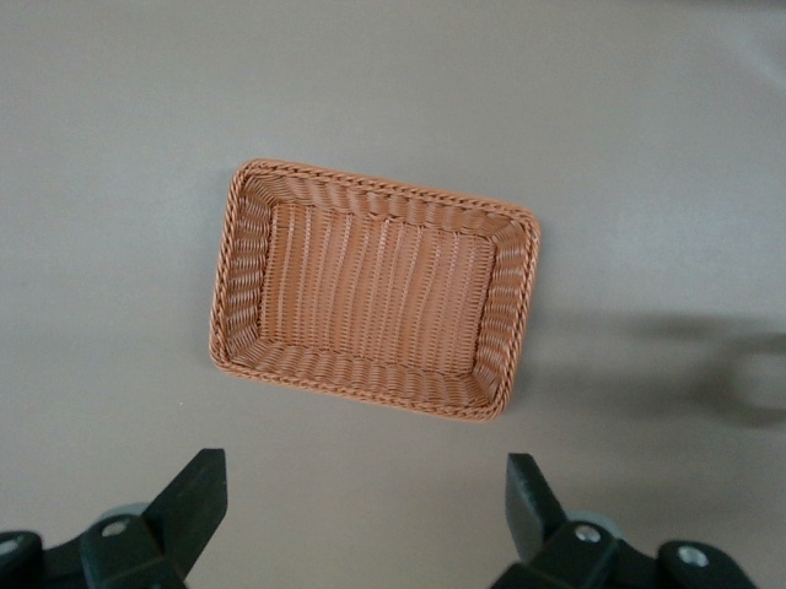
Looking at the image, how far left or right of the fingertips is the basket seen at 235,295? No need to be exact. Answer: 0.18 meters to the left.
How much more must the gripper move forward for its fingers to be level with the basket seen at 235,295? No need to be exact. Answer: 0.39 meters.
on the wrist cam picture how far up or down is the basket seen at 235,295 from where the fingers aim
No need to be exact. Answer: 0.03 meters up.
